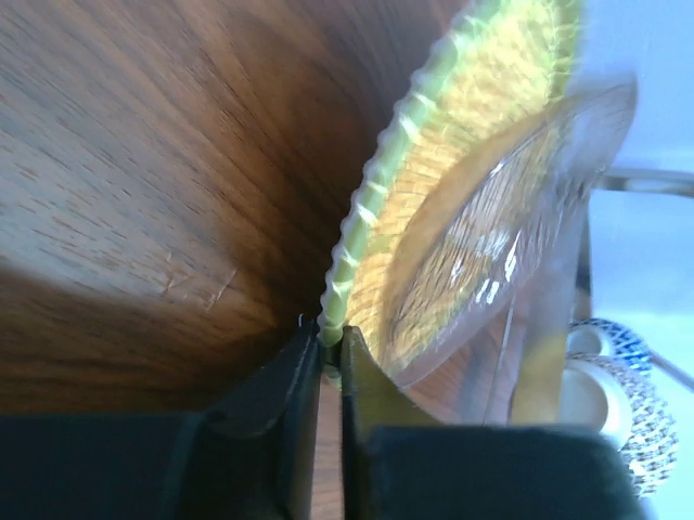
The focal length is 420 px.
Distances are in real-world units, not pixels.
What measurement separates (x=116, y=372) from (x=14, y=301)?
0.086 feet

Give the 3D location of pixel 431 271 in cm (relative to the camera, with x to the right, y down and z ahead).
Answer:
(3.3, 0.3, 18.0)

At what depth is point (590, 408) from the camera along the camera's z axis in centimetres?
28.0

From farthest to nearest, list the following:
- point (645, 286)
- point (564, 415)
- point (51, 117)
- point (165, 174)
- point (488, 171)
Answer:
point (645, 286) → point (564, 415) → point (488, 171) → point (165, 174) → point (51, 117)

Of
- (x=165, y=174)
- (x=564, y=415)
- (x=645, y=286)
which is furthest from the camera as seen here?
(x=645, y=286)

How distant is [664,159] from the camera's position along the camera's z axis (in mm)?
319

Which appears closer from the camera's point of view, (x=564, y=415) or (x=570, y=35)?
(x=570, y=35)

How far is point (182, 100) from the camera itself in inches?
3.77

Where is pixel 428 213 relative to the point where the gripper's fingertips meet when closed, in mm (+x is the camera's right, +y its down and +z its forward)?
(38, -44, 18)

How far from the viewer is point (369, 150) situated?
166 mm

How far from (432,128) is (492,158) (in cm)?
5.0

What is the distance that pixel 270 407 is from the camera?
3.06 inches

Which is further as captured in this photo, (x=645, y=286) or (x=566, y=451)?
(x=645, y=286)

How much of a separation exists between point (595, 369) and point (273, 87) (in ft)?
0.96

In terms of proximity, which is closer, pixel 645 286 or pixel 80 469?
pixel 80 469

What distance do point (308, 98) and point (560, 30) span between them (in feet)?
0.35

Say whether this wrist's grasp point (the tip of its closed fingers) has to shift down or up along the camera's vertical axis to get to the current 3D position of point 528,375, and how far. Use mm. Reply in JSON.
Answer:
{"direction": "down", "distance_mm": 58}

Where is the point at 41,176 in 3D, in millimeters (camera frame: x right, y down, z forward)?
(-56, -16, 75)

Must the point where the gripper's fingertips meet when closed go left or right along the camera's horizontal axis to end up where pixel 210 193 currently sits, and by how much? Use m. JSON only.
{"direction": "left", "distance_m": 0.028}

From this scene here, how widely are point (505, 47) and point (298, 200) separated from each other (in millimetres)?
90

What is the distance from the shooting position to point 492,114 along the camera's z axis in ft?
0.54

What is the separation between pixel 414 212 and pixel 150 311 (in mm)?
99

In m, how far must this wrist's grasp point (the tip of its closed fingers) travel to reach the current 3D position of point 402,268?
0.04

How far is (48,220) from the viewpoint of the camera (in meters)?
0.08

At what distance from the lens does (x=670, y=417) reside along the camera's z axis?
0.29m

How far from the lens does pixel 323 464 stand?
175 millimetres

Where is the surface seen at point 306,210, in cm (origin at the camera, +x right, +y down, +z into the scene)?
(-1.6, -1.7, 13.9)
